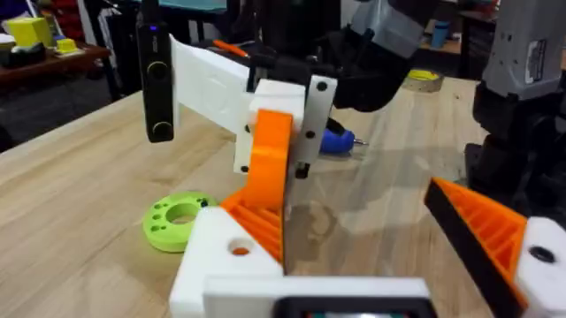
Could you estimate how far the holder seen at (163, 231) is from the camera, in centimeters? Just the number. 35.6
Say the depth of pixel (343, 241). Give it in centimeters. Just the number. 37.5
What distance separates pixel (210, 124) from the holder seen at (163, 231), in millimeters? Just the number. 301
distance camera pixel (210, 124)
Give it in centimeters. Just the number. 61.8
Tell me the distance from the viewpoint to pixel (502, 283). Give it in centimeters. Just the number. 10.0
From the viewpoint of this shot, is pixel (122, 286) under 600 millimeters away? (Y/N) Y.
